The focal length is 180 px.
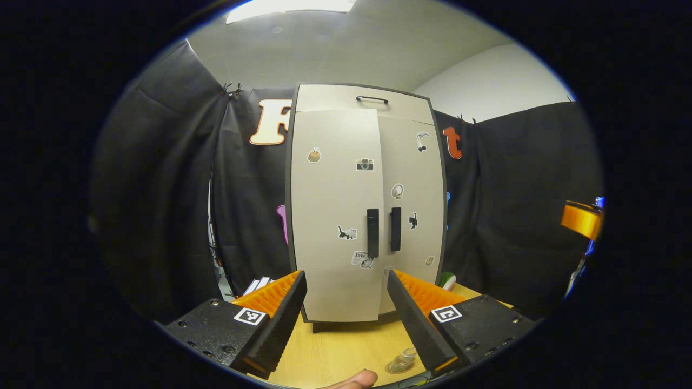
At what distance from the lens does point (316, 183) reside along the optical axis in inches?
17.10

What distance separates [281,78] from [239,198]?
6.197ft

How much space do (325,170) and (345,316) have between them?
50.8 centimetres

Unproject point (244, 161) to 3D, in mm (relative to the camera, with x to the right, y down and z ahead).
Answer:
(-483, -195, 707)

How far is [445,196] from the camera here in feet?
1.644

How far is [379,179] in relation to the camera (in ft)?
1.429

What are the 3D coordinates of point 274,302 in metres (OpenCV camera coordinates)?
(-0.047, 0.079, 0.088)

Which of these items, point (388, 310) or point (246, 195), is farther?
point (246, 195)

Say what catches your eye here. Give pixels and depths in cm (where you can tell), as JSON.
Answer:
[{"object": "cabinet", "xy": [367, 205], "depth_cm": 43.4}, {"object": "wooden desk", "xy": [346, 346]}, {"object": "small clear bottle", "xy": [403, 360]}]

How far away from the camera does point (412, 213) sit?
481mm

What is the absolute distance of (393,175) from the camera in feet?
1.568

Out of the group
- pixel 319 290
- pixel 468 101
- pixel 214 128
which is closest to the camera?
pixel 319 290

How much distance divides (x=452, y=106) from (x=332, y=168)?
2.032 m

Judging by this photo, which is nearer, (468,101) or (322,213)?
(322,213)

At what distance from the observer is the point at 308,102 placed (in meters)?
0.455

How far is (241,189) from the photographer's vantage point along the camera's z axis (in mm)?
703

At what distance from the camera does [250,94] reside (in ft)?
2.287

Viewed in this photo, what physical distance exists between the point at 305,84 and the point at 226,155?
0.525 m
